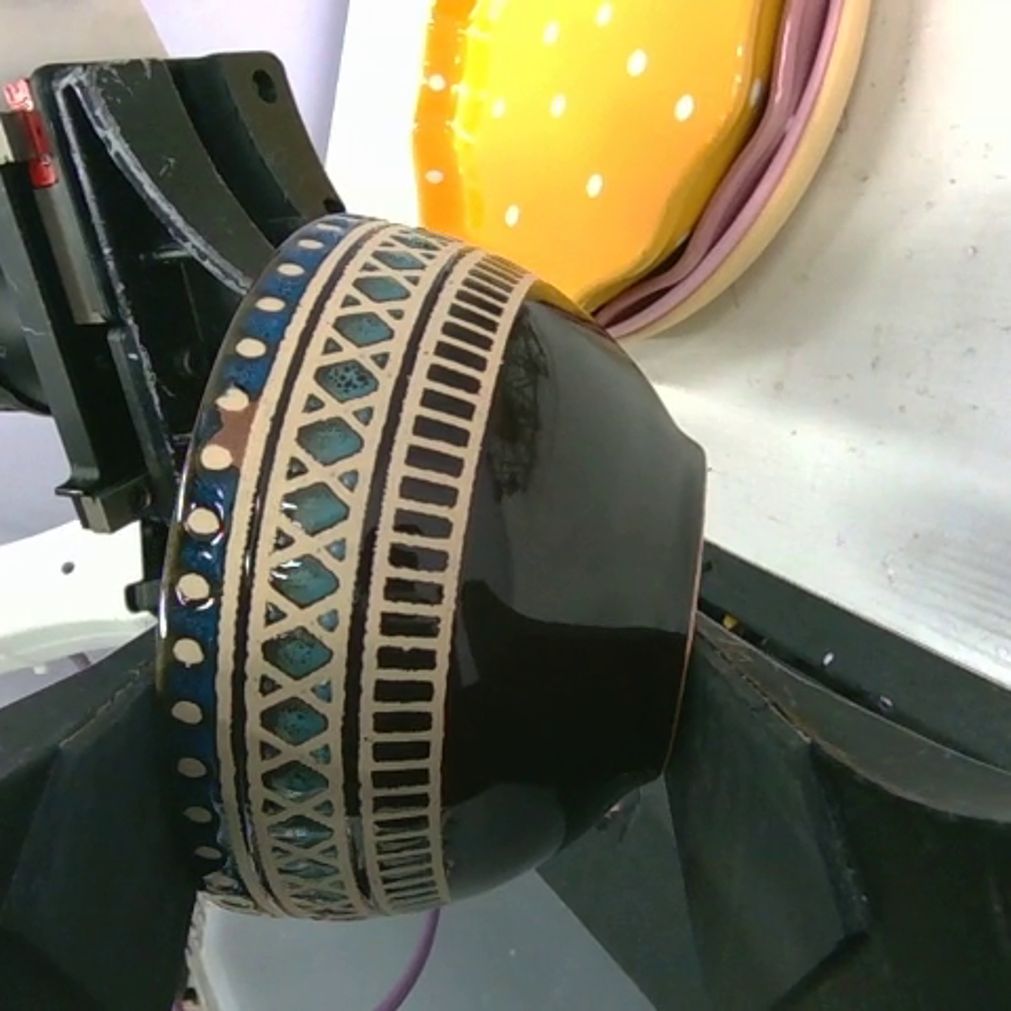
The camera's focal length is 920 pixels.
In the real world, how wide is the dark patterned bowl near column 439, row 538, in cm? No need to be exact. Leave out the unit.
7
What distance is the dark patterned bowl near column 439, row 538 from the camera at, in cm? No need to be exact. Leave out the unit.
10
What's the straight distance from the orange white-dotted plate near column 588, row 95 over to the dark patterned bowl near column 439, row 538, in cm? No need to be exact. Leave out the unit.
27
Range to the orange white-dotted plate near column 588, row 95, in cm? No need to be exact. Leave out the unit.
32
